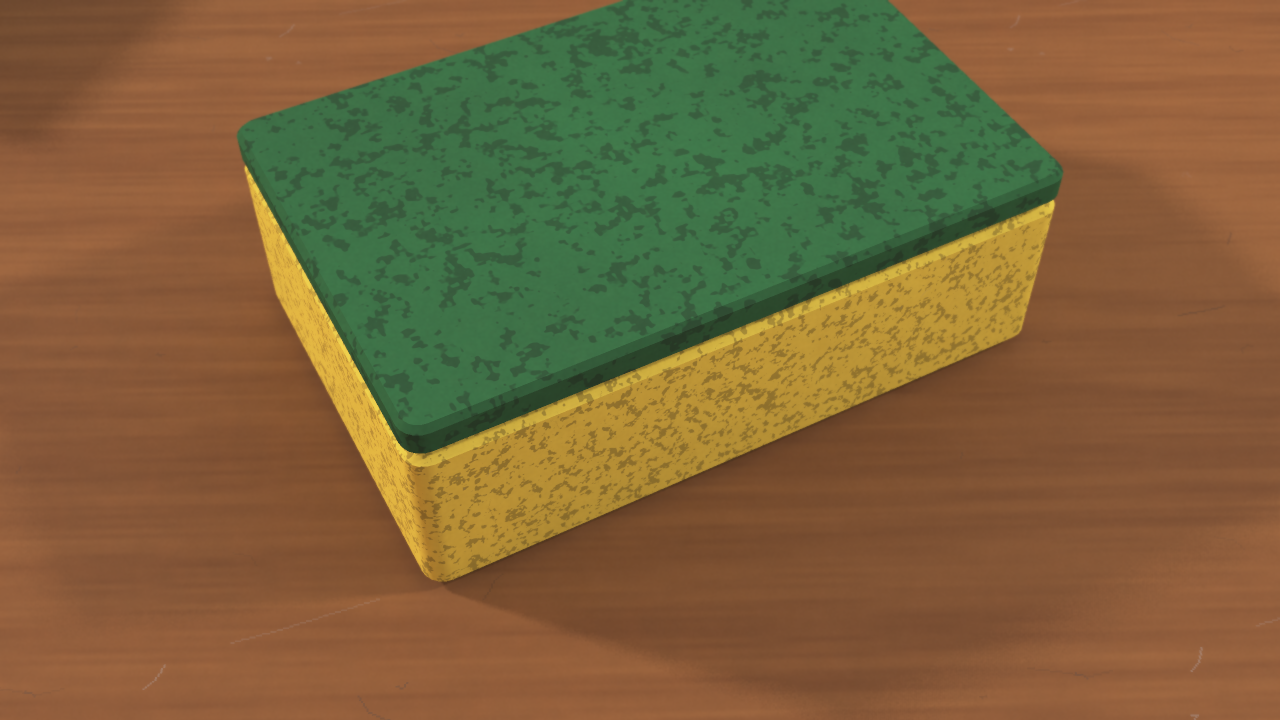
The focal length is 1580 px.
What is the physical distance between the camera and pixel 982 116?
0.845ft

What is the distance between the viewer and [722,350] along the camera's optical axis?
0.236m

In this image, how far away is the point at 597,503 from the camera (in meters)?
0.248

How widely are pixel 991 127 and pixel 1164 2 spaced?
111 millimetres

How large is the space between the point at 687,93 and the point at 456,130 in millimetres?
39

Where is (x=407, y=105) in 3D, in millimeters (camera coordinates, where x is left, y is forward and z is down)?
(38, 259, -42)

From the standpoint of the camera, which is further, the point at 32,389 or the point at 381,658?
the point at 32,389

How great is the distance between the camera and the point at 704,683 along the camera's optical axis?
23.3 centimetres

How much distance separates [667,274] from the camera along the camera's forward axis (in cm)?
23.4

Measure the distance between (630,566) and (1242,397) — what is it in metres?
0.109

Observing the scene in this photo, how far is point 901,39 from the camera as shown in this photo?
0.888 feet

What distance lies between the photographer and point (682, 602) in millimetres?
243

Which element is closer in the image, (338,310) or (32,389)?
(338,310)

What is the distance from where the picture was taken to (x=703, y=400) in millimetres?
242

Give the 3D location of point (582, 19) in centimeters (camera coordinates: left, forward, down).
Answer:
(1.0, 27.4, -5.9)

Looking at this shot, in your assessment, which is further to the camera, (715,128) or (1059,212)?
(1059,212)

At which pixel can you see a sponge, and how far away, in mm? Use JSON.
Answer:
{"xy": [638, 250], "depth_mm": 237}
